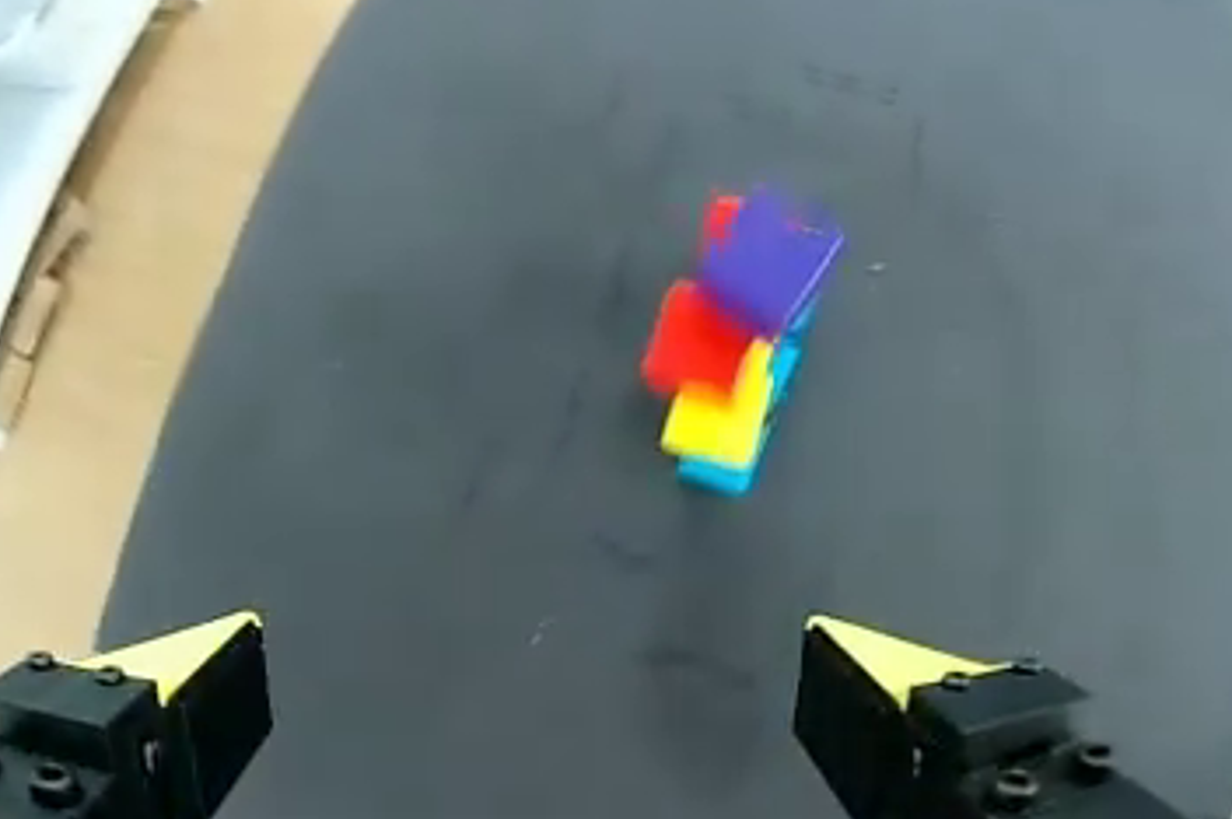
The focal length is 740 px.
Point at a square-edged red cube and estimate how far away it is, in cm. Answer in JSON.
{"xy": [698, 344], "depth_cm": 22.1}
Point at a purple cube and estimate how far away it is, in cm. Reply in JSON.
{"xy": [768, 264], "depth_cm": 21.4}
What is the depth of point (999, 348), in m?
0.306
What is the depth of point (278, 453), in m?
0.367
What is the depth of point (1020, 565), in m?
0.282
